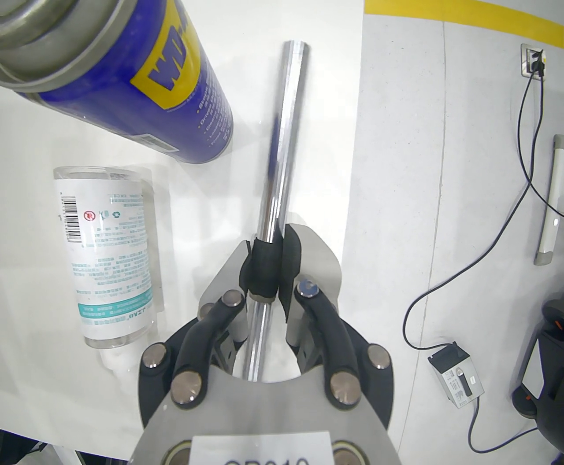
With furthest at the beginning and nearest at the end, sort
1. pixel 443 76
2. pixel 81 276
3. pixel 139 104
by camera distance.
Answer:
pixel 443 76 → pixel 81 276 → pixel 139 104

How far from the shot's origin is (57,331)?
14.9 centimetres

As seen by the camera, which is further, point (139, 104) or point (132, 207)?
point (132, 207)

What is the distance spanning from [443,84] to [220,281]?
91.8cm

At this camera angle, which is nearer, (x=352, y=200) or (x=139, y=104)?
(x=139, y=104)

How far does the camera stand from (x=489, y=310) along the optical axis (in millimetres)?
744

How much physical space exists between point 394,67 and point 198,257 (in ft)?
2.741

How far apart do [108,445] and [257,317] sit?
20.3 cm

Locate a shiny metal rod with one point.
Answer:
[283, 133]

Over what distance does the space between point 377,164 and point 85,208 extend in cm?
73.7

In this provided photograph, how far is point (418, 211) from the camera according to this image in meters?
0.694

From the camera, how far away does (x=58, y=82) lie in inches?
1.43

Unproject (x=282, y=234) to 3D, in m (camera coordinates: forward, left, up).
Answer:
(0.121, -0.002, -0.002)

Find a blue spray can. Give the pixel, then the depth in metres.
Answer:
[145, 75], 0.045 metres

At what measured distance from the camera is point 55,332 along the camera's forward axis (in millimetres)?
149

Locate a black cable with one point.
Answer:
[498, 238]

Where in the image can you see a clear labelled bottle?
(107, 255)

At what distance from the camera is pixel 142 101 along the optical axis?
0.168 feet

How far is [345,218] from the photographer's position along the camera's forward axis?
13.4 centimetres

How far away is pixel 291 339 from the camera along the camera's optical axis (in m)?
0.092

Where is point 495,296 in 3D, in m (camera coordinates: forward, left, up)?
(0.736, -0.800, -0.240)
